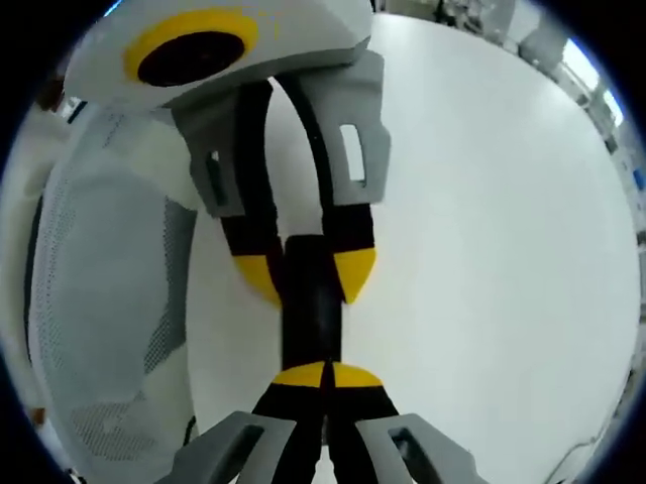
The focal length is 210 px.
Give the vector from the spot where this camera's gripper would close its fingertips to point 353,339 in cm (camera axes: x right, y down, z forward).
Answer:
(0.8, -0.1, 0.7)

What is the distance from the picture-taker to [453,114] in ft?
0.514

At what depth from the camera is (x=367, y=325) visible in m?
0.135

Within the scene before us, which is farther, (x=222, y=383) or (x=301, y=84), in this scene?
(x=222, y=383)

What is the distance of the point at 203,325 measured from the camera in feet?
0.480

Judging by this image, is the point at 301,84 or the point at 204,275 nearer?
the point at 301,84

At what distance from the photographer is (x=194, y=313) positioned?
0.149 m

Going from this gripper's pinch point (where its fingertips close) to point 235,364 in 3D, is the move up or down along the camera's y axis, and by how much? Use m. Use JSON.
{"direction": "down", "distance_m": 0.026}

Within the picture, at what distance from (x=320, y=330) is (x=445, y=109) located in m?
0.245

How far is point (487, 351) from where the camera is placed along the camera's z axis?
0.387 ft

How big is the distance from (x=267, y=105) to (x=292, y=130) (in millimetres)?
93

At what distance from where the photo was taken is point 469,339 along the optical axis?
122 mm

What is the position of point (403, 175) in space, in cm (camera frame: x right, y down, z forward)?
(6.1, -6.4, 15.0)

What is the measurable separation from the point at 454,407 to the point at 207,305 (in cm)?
21.4

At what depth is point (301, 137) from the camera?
16.8cm

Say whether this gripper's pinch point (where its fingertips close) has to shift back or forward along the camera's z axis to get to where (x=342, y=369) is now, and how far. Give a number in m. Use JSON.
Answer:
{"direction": "back", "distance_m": 0.035}

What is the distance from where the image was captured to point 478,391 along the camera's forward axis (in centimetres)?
11.2

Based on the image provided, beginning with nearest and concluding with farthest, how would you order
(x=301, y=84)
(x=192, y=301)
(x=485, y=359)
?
(x=301, y=84) < (x=485, y=359) < (x=192, y=301)

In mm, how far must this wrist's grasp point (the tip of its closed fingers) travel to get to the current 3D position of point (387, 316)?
35

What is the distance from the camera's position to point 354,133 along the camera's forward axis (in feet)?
0.535

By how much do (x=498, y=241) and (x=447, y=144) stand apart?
0.318 feet

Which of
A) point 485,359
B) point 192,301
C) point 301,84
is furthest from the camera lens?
point 192,301

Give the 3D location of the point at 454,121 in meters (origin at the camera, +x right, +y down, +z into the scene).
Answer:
(0.133, -0.140, 0.155)

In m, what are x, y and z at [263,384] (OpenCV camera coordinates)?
(-0.045, 0.094, 0.133)

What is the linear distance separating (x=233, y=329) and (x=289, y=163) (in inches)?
5.48

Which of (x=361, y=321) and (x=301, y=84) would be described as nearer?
(x=301, y=84)
